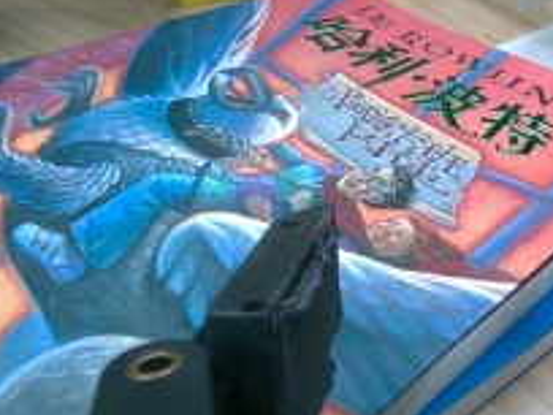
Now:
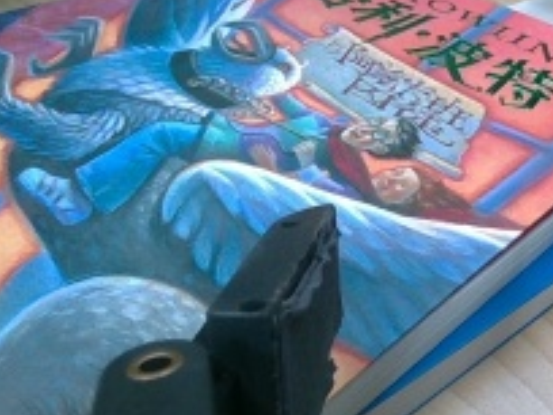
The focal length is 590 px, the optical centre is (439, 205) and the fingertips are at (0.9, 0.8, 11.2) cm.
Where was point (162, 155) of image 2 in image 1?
[157, 207]
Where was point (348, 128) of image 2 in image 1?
[343, 177]
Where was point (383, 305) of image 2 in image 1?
[377, 363]
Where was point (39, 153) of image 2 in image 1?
[34, 208]
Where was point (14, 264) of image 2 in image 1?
[6, 324]
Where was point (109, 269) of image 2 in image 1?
[102, 329]
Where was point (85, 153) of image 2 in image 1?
[80, 207]
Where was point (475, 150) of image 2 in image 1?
[471, 199]
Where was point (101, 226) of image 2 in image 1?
[95, 283]
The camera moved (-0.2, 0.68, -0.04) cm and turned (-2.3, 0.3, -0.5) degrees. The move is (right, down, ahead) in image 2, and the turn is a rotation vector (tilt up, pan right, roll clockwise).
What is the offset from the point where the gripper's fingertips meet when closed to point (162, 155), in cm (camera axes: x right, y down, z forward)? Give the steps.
Same point in image 1: (157, 207)
Lens distortion: small
Without the rotation = (157, 207) rotated by (2.3, -0.3, 0.5) degrees = (153, 181)
Parallax in y = 181 - 155 = 26 px
Pixels from centre = 181 - 205 = -24 px
Depth = (focal length × move down - pixels from centre × move ahead) / parallax = (590 × 0.68 - (-24) × (-0.04)) / 26 = (401.2 - 0.96) / 26 = 400.24 / 26 = 15.4 cm
Right of the camera = (x - centre x) × depth / focal length = (162 - 439) × 15.4 / 590 = -7.2 cm
Down from the camera = (y - centre y) × depth / focal length = (155 - 205) × 15.4 / 590 = -1.3 cm
From the fingertips = (right, down, depth) - fingertips = (-7.2, -1.3, 15.4) - (0.9, 0.8, 11.2) = (-8.1, -2.1, 4.2) cm
Would closing now pinch that exact spot? no
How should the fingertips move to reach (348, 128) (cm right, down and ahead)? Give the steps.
Same point in image 1: (343, 177)
Lens distortion: small
Without the rotation = (343, 177) rotated by (2.3, -0.3, 0.5) degrees = (340, 152)
Parallax in y = 152 - 128 = 24 px
Pixels from centre = 152 - 205 = -53 px
Depth = (focal length × move down - pixels from centre × move ahead) / parallax = (590 × 0.68 - (-53) × (-0.04)) / 24 = (401.2 - 2.12) / 24 = 399.08 / 24 = 16.6 cm
Right of the camera = (x - centre x) × depth / focal length = (348 - 439) × 16.6 / 590 = -2.6 cm
Down from the camera = (y - centre y) × depth / focal length = (128 - 205) × 16.6 / 590 = -2.2 cm
From the fingertips = (right, down, depth) - fingertips = (-2.6, -2.2, 16.6) - (0.9, 0.8, 11.2) = (-3.5, -3.0, 5.4) cm
Would closing now pinch that exact spot? no
